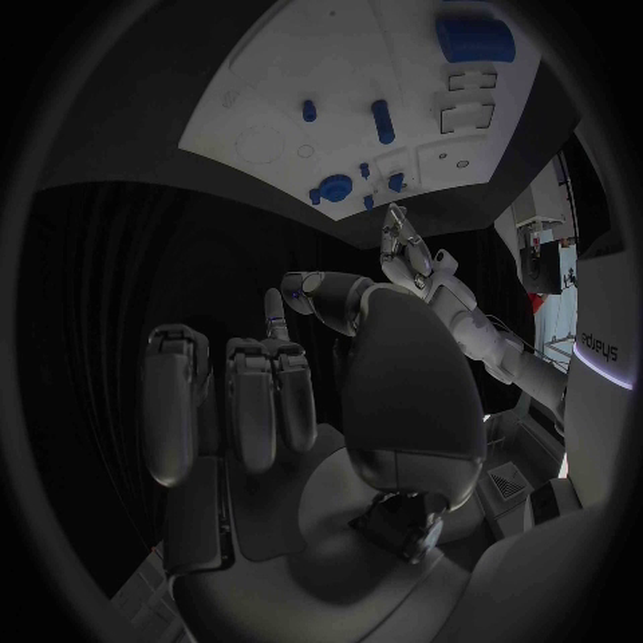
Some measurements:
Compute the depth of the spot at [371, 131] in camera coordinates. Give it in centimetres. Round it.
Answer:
16cm
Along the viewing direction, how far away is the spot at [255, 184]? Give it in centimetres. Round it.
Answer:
25cm
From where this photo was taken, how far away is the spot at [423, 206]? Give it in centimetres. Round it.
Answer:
39cm
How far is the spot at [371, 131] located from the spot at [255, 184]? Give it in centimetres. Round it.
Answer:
19cm
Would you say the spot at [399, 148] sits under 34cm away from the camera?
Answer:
yes
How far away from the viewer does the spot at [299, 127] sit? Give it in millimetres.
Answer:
162mm
